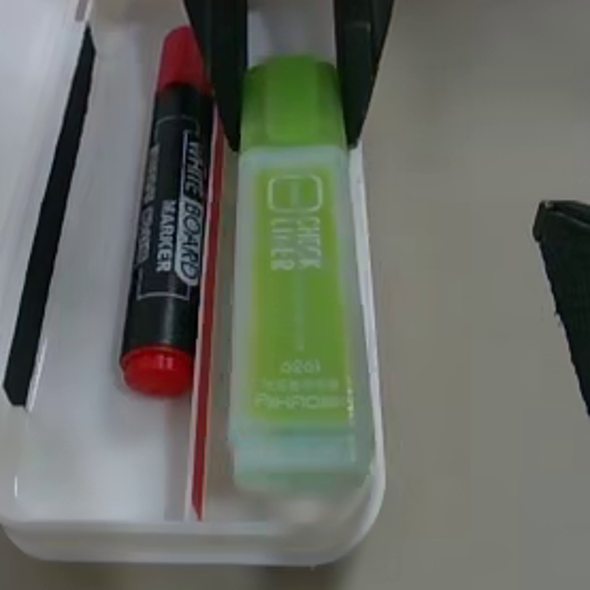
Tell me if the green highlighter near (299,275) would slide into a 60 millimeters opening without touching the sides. Yes
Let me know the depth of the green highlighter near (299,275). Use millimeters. Around 191 millimeters
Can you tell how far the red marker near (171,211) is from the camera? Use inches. Around 9.0 inches
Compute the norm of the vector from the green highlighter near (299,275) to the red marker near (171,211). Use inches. Around 1.9 inches
